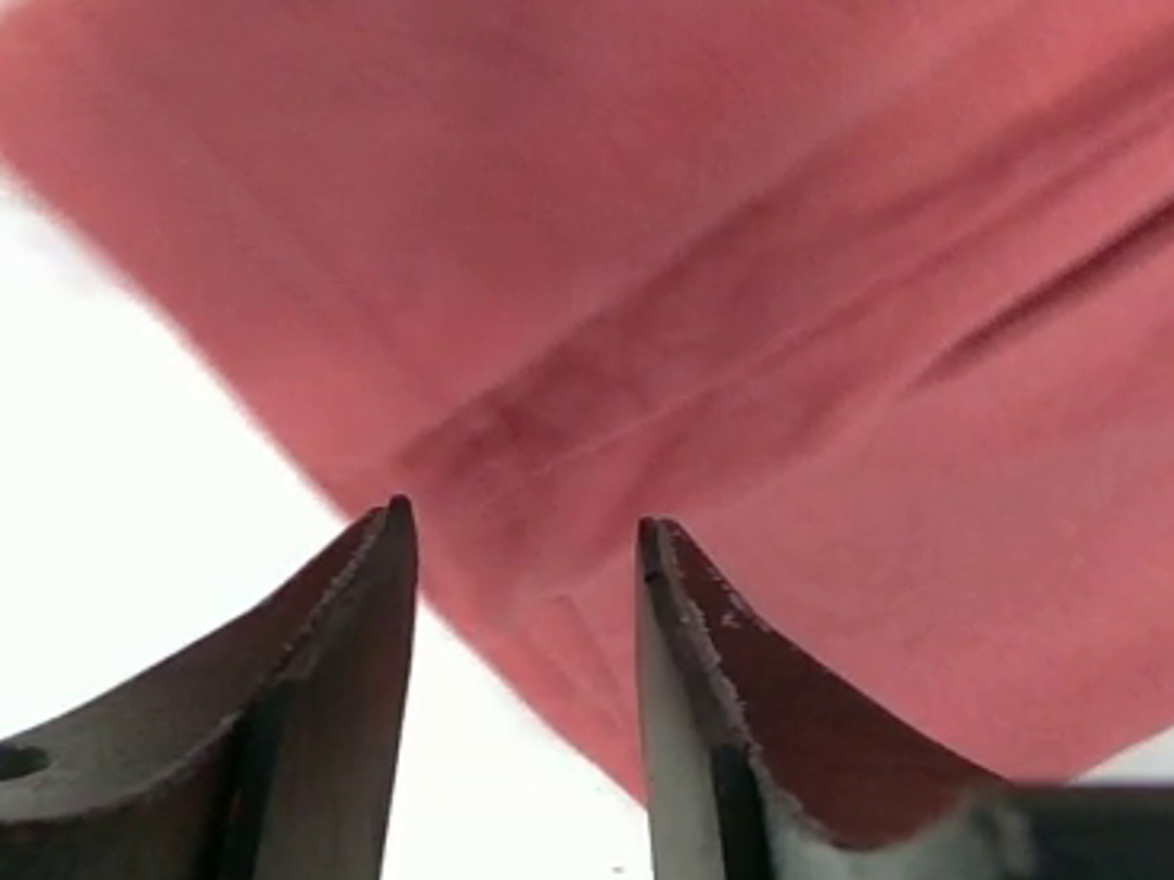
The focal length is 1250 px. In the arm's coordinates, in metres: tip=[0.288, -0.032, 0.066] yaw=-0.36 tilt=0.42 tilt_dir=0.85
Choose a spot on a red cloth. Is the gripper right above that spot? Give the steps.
Red cloth: pixel (942, 113)
Spot straight below the gripper: (485, 341)
Error right in the image ≈ 0.073 m
Error up in the image ≈ 0.034 m
Image right, in the arm's axes = (cos(yaw), sin(yaw)) = (cos(-0.36), sin(-0.36)) = (0.936, -0.352)
Image up, in the arm's axes = (-sin(yaw), cos(yaw)) = (0.352, 0.936)
Move = error right · image right + error up · image up = 0.073 · (0.936, -0.352) + 0.034 · (0.352, 0.936) = (0.080, 0.006) m
New position = tip + move = (0.288, -0.032) + (0.080, 0.006) = (0.368, -0.026) m
Length of the move = √(0.080² + 0.006²) = 0.080 m
Lined up (within 0.02 m)? 0.080 ≥ 0.02, so no
